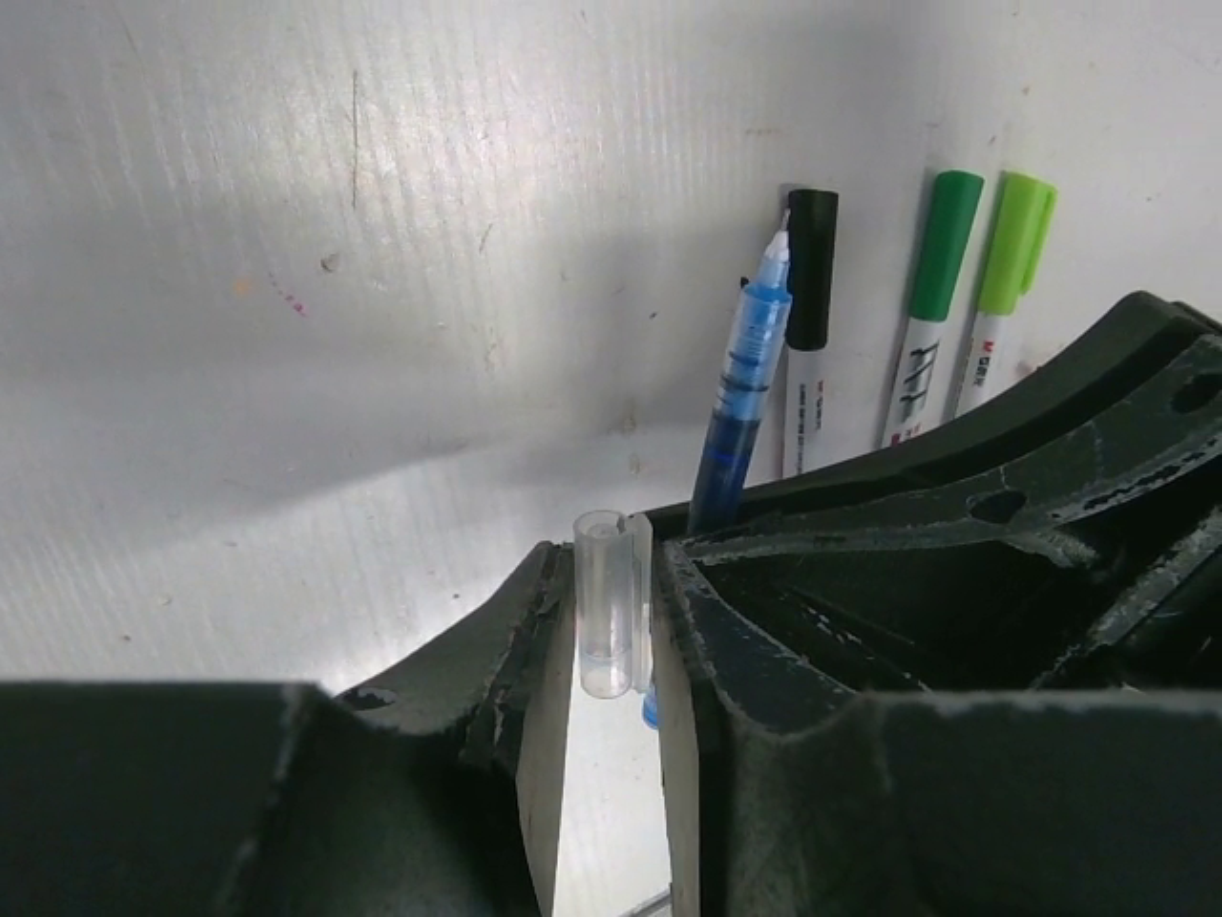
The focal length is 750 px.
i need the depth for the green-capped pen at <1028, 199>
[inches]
The green-capped pen at <1028, 199> sits about 9 in away.

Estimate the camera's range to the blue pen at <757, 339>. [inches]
5 in, roughly.

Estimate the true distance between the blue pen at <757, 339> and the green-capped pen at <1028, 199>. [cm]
14 cm

